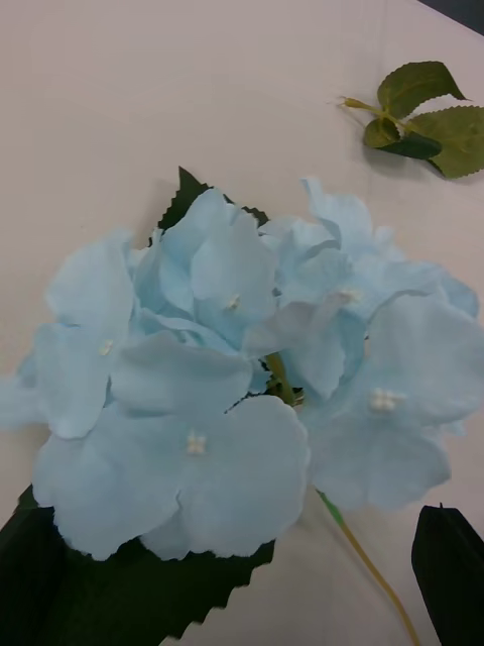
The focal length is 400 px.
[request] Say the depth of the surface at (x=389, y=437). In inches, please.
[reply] 4.1 in
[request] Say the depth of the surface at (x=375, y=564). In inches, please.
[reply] 7.9 in
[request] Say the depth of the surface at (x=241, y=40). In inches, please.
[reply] 8.6 in
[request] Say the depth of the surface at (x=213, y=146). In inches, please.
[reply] 8.0 in
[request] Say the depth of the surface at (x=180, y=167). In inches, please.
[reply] 7.8 in
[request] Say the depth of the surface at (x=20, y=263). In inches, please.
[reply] 6.6 in
